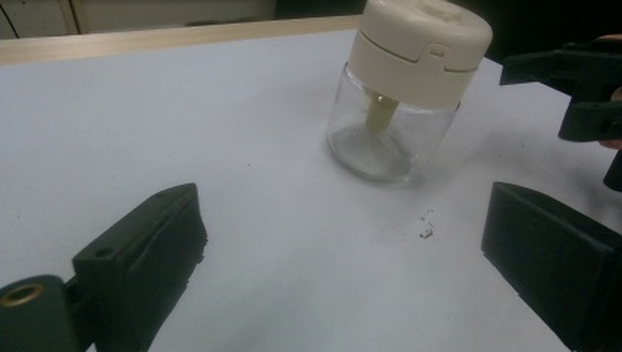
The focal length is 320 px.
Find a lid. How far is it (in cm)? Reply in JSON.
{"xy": [421, 41], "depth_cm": 17.0}
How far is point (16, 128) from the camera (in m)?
0.21
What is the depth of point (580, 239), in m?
0.06
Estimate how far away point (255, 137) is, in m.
0.25
